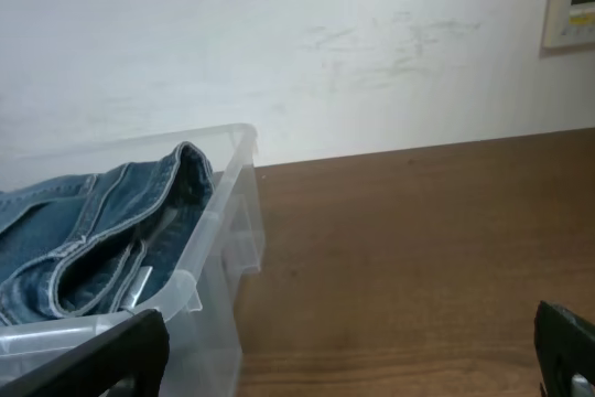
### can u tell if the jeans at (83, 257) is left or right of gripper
left

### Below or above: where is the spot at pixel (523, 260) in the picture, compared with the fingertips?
above

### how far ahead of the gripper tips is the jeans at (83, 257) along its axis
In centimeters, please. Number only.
9.8

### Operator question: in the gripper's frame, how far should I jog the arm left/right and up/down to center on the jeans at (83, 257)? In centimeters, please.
left by 14.6; down by 4.5

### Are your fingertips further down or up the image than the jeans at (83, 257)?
down

